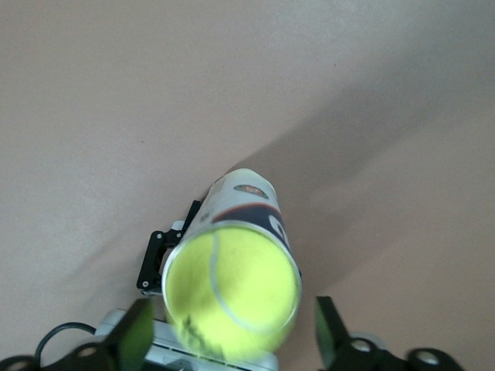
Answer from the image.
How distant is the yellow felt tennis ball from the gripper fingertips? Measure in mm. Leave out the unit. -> 15
